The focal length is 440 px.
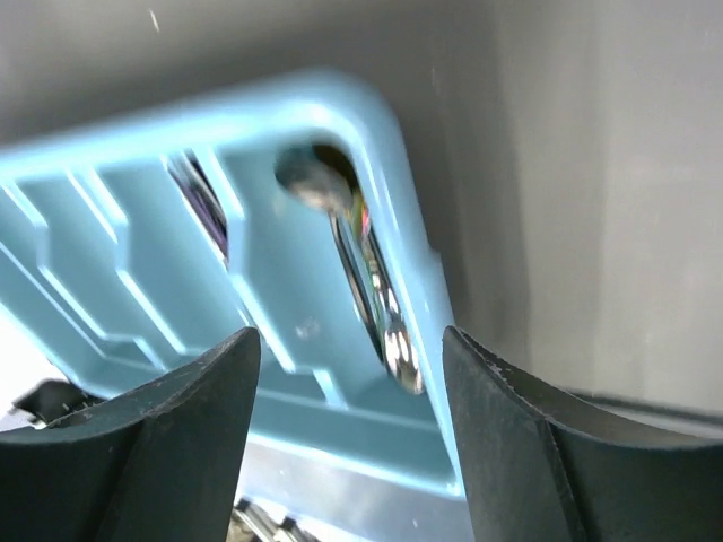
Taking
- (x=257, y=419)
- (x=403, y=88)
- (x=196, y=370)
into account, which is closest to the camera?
(x=196, y=370)

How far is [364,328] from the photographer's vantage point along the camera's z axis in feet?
1.218

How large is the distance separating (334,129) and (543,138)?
0.122 metres

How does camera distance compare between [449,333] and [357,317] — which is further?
[357,317]

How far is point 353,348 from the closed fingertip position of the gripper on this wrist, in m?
0.231

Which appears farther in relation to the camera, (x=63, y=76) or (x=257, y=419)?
(x=257, y=419)

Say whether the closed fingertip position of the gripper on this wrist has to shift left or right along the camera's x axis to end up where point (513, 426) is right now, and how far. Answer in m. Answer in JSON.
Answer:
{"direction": "right", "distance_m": 0.032}

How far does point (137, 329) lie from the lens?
1.563 ft

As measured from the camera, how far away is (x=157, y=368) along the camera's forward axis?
20.52 inches

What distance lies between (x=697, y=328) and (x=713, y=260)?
0.172 ft

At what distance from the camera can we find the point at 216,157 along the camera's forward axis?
25.3cm

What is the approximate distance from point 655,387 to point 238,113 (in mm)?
320

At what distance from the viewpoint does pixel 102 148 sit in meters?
0.215

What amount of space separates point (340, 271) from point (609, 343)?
0.196 meters

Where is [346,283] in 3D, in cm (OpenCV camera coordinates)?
(-1.2, 0.7, 35.0)

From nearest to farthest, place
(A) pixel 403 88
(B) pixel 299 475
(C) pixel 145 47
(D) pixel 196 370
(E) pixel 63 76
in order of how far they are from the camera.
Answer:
(D) pixel 196 370 → (A) pixel 403 88 → (C) pixel 145 47 → (E) pixel 63 76 → (B) pixel 299 475

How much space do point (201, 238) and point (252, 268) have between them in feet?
0.386

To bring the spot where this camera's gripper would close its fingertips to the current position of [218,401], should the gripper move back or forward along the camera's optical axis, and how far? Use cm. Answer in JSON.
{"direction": "back", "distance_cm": 4.5}

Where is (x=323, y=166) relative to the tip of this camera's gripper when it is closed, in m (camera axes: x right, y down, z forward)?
(-0.018, -0.084, 0.111)

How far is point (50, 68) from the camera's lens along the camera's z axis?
0.339 m

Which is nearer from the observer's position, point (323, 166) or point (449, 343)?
point (449, 343)

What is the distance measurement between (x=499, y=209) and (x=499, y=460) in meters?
0.197

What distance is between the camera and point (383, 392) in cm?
38.4

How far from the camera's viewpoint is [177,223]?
0.377 metres

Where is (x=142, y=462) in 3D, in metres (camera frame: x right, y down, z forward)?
(-0.034, 0.029, 0.067)

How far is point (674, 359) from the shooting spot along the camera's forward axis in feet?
0.931

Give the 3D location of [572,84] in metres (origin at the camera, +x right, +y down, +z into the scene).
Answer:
(0.099, -0.090, 0.206)
